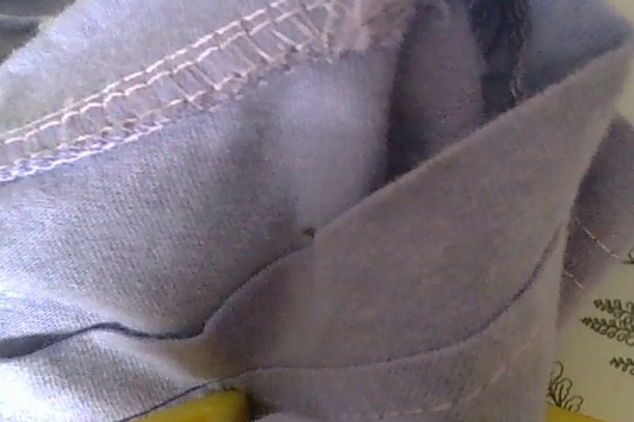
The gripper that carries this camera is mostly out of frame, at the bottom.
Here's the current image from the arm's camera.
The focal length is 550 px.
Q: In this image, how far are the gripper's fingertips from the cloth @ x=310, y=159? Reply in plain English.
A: Something like 0.044 m.
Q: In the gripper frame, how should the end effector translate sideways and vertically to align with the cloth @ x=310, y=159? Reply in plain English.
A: Go 0.007 m left and 0.043 m up.
